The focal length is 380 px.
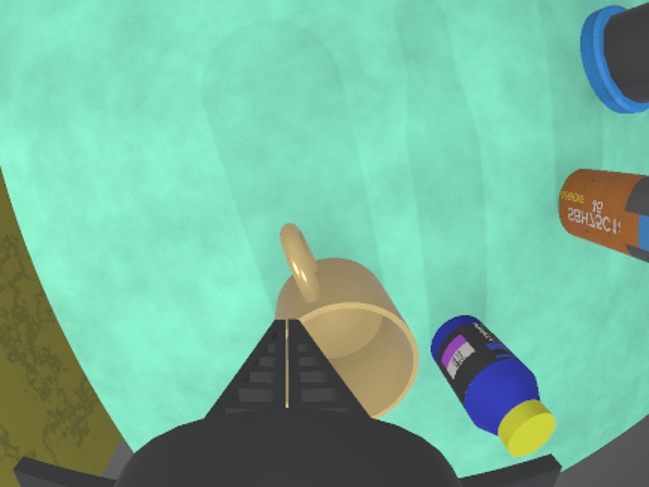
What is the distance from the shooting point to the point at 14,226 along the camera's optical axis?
1.744ft

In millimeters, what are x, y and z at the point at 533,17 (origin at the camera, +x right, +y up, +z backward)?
(161, 163, -223)

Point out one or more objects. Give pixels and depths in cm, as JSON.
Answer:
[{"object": "mug", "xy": [349, 330], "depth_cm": 26.2}, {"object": "bottle", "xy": [492, 384], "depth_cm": 19.3}]

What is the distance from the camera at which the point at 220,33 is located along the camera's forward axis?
8.38 inches

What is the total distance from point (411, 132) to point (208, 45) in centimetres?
14.3

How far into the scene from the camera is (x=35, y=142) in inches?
8.54

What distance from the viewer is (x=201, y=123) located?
22.6 cm

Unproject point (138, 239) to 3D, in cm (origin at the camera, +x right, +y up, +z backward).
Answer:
(-12.6, 0.1, -24.0)

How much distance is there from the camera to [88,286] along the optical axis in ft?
0.805

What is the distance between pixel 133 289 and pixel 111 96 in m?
0.136

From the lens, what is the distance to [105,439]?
60.3cm

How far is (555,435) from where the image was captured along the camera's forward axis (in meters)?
0.317

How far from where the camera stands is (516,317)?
0.907 ft
